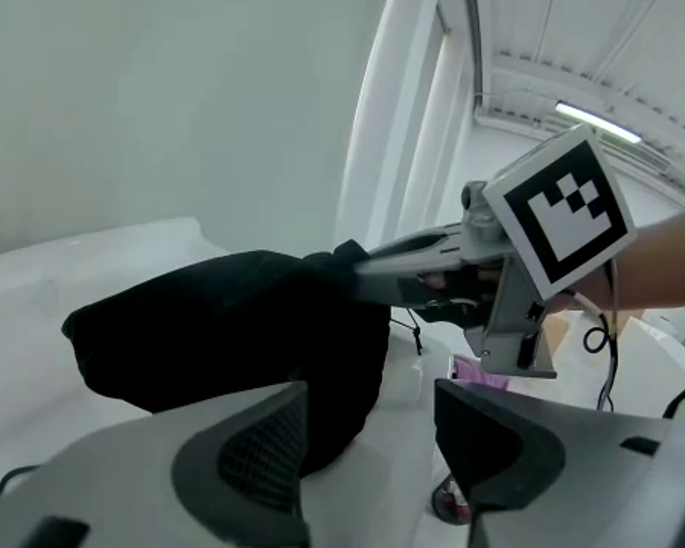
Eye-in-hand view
Tell me which of point x=338, y=108 and point x=416, y=349 sits nearer to the lens. Point x=416, y=349.
Depth check: is point x=548, y=86 in front of point x=503, y=326 from the camera's point of view? Return a boolean. False
does the camera sit more than 26 centimeters from point x=541, y=343
Return a boolean. False
How far off is point x=387, y=373 from whoever took this picture? Approximately 19.5 centimeters.
